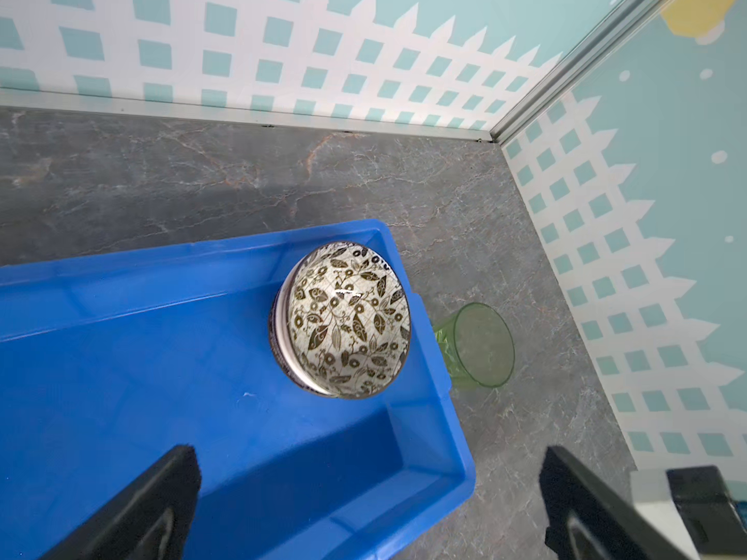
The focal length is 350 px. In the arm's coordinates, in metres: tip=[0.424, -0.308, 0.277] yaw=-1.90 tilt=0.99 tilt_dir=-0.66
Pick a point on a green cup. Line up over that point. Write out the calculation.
Green cup: pixel (472, 333)
Where the gripper would land: (232, 456)
Error right in the image ≈ 0.208 m
Error up in the image ≈ 0.104 m
Image right, in the arm's axes = (cos(yaw), sin(yaw)) = (cos(-1.90), sin(-1.90)) = (-0.323, -0.946)
Image up, in the arm's axes = (-sin(yaw), cos(yaw)) = (0.946, -0.323)
Move = error right × image right + error up × image up = 0.208 × (-0.323, -0.946) + 0.104 × (0.946, -0.323) = (0.031, -0.230) m
Goal = tip + move = (0.424, -0.308) + (0.031, -0.230) = (0.455, -0.538) m
Distance to move = √(0.031² + (-0.230)²) = 0.232 m
Lined up to begin with (within 0.02 m)? 0.232 ≥ 0.02, so no
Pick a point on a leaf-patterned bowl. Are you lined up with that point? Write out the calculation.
Leaf-patterned bowl: pixel (341, 324)
Where the gripper would land: (232, 456)
Error right in the image ≈ 0.072 m
Error up in the image ≈ 0.102 m
Image right, in the arm's axes = (cos(yaw), sin(yaw)) = (cos(-1.90), sin(-1.90)) = (-0.323, -0.946)
Image up, in the arm's axes = (-sin(yaw), cos(yaw)) = (0.946, -0.323)
Move = error right × image right + error up × image up = 0.072 × (-0.323, -0.946) + 0.102 × (0.946, -0.323) = (0.073, -0.101) m
Goal = tip + move = (0.424, -0.308) + (0.073, -0.101) = (0.497, -0.409) m
Distance to move = √(0.073² + (-0.101)²) = 0.125 m
Lined up (within 0.02 m)? 0.125 ≥ 0.02, so no
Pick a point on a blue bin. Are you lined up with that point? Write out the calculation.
Blue bin: pixel (41, 374)
Where the gripper would land: (232, 456)
Error right in the image ≈ -0.147 m
Error up in the image ≈ 0.053 m
Image right, in the arm's axes = (cos(yaw), sin(yaw)) = (cos(-1.90), sin(-1.90)) = (-0.323, -0.946)
Image up, in the arm's axes = (-sin(yaw), cos(yaw)) = (0.946, -0.323)
Move = error right × image right + error up × image up = -0.147 × (-0.323, -0.946) + 0.053 × (0.946, -0.323) = (0.098, 0.122) m
Goal = tip + move = (0.424, -0.308) + (0.098, 0.122) = (0.522, -0.186) m
Distance to move = √(0.098² + 0.122²) = 0.156 m
Lined up (within 0.02 m)? 0.156 ≥ 0.02, so no
